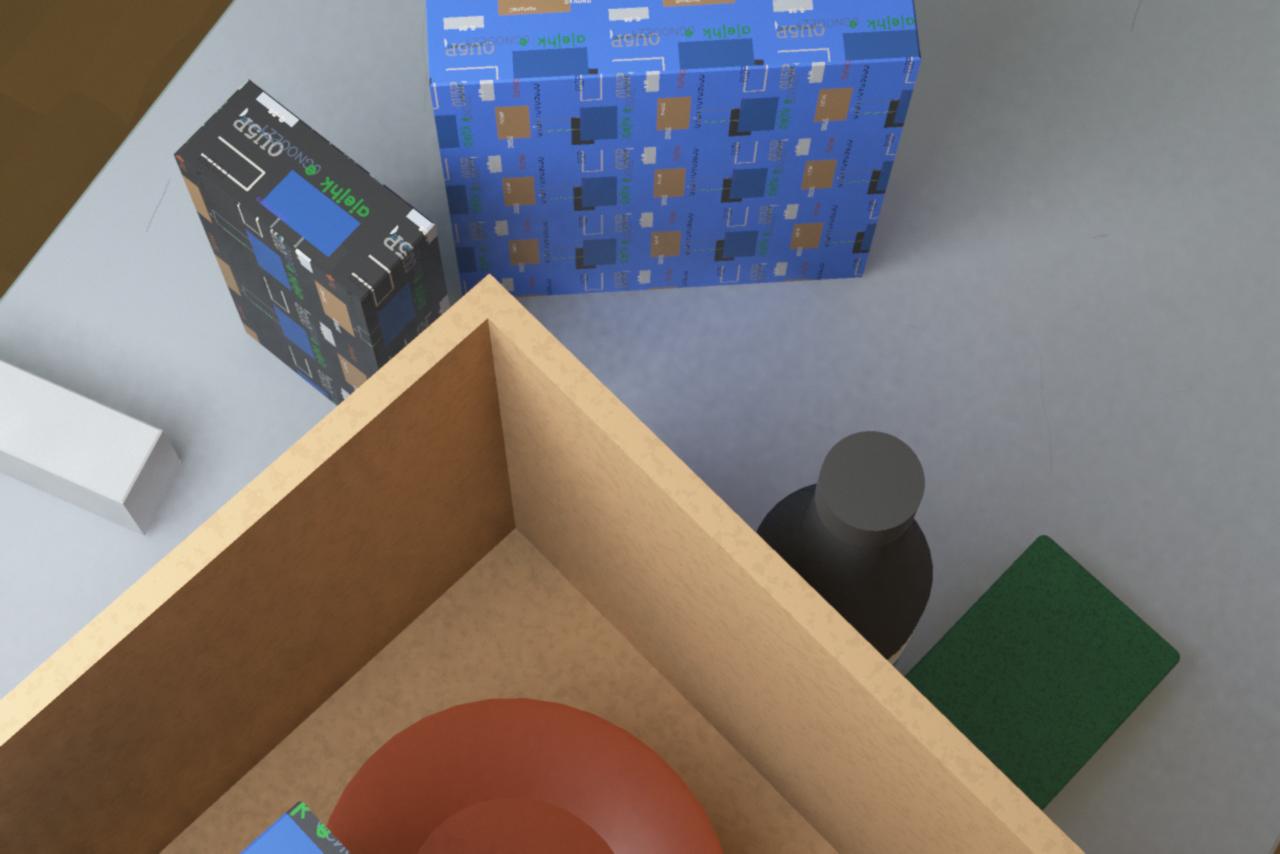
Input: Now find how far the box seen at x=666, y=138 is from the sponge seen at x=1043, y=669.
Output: 242 mm
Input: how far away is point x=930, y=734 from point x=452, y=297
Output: 349 mm
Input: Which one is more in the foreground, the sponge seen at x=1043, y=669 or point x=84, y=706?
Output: point x=84, y=706
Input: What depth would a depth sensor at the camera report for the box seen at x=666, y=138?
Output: 785 mm
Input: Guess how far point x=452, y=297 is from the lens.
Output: 911 mm
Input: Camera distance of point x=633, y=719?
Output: 852 mm
